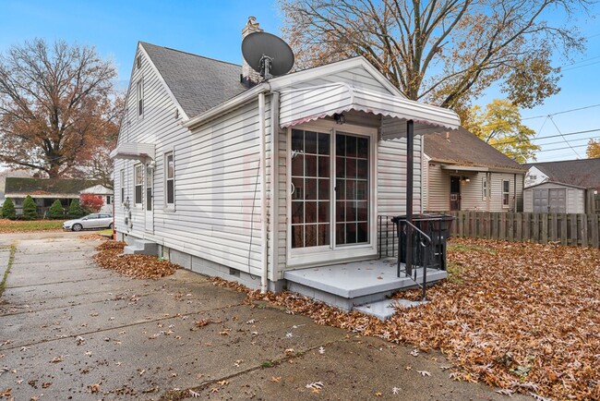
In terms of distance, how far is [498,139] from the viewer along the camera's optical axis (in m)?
34.1

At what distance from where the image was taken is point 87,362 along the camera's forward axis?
128 inches

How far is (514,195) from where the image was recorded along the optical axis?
2045 cm

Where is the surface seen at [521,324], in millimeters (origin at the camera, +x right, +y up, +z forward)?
(2403, -1350, 3848)

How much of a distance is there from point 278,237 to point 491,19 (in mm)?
14061

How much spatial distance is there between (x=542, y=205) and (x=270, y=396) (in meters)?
21.9

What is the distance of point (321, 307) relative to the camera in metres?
4.63

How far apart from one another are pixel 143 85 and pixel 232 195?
657 cm

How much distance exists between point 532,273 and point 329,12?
12.5m

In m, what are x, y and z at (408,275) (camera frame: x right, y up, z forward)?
(1.54, -1.07, 5.03)

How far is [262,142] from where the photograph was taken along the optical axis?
522 centimetres

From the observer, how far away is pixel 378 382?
285cm

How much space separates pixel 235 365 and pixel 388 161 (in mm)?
4582

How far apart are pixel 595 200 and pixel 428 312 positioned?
20.1 metres

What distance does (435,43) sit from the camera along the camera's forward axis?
14.6 meters

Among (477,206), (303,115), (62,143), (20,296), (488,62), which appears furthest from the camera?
(62,143)

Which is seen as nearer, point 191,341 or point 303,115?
point 191,341

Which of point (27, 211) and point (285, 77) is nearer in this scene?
point (285, 77)

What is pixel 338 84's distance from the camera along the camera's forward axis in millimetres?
4215

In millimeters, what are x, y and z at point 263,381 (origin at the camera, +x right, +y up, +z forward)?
(-297, -1468, 2879)

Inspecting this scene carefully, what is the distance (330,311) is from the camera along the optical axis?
4.43 meters

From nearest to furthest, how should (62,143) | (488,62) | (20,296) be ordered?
1. (20,296)
2. (488,62)
3. (62,143)

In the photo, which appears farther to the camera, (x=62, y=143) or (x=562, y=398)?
(x=62, y=143)
